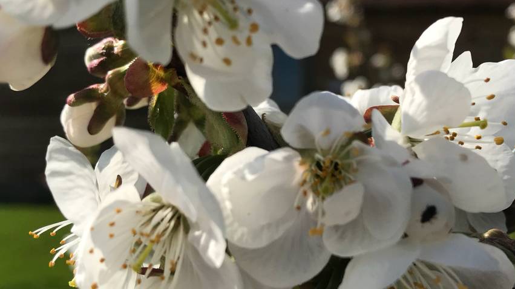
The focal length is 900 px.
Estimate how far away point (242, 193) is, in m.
0.121
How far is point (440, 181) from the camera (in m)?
0.124
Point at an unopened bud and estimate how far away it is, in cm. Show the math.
Pixel: (92, 115)
Opposite edges: (66, 137), (115, 95)
Apparent size = √((115 − 66)² + (137 − 95)²) = 65 px
Real size ≈ 1.1 cm
Depth = focal length × real size ÷ apparent size = 900 × 1.1 ÷ 65 = 15.2 cm
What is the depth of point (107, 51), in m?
0.142
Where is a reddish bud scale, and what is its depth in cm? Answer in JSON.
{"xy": [147, 78], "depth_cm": 13.4}
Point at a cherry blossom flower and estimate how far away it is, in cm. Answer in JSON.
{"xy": [469, 121], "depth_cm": 14.6}
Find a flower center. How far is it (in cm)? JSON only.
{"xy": [216, 11], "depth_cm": 12.8}
